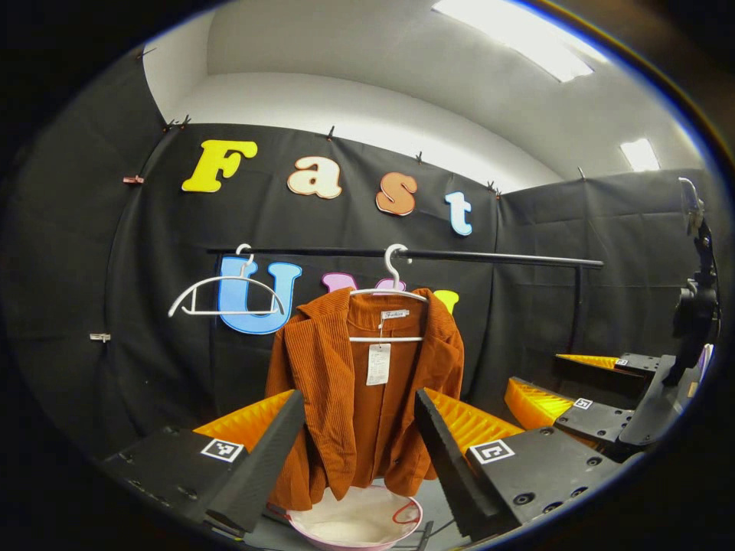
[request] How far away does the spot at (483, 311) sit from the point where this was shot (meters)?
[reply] About 1.153 meters
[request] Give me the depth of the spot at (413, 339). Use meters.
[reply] About 0.462 meters
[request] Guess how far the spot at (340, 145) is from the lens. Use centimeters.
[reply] About 102.2 centimeters
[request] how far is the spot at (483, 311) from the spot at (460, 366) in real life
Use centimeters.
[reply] About 79.8 centimeters
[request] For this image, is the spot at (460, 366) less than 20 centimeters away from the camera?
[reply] No
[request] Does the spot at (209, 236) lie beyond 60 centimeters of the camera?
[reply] Yes
